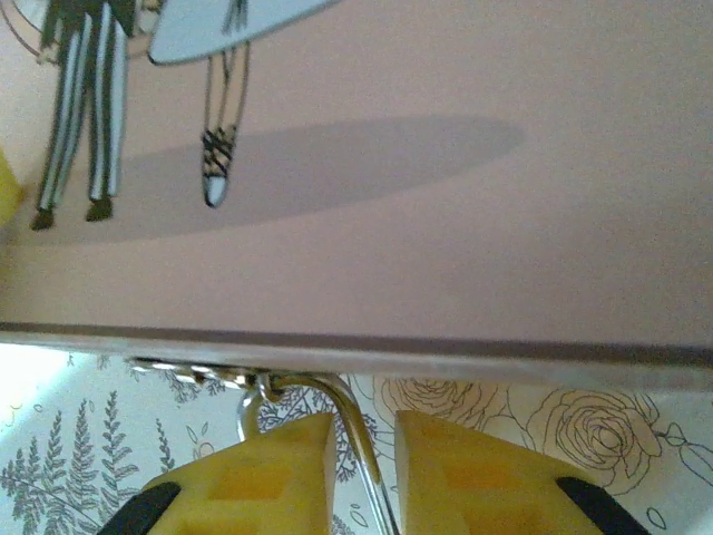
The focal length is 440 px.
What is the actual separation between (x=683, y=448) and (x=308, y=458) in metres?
0.087

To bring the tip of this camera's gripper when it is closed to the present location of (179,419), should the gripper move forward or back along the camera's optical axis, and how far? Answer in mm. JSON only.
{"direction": "forward", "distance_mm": 70}

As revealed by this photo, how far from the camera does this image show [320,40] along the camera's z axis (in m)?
0.052

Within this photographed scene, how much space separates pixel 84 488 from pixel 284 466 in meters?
0.164

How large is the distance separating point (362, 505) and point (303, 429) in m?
0.063

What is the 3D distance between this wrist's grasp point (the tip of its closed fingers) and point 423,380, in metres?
0.037

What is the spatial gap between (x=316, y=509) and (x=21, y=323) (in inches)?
2.16

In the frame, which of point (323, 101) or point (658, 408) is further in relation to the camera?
point (658, 408)

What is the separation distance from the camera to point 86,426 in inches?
7.30

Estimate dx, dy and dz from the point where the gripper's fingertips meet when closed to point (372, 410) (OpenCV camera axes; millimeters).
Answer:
(3, 8, 38)

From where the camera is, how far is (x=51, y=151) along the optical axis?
0.239ft

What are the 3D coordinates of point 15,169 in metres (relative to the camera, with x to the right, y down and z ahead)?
(-0.061, -0.017, 0.076)

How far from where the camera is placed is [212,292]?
0.177 ft

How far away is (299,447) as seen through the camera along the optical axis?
0.074 metres

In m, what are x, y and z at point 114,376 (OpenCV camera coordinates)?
(-0.104, 0.046, 0.183)

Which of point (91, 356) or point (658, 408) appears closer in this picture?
point (658, 408)

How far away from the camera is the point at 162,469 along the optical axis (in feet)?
0.536

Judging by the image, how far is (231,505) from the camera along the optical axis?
0.059 meters

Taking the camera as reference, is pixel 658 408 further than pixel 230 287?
Yes

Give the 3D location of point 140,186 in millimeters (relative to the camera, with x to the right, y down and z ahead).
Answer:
(-31, -11, 62)

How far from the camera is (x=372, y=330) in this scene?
1.80 inches

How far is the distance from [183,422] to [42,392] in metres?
0.092

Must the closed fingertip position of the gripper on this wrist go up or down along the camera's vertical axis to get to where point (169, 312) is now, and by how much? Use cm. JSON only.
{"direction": "up", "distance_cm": 3.0}

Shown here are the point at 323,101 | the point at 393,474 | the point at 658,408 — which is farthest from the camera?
the point at 393,474

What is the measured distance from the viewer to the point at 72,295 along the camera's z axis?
0.212ft

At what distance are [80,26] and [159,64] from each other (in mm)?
26

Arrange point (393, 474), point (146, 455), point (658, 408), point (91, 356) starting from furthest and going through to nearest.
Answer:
point (91, 356) → point (146, 455) → point (393, 474) → point (658, 408)
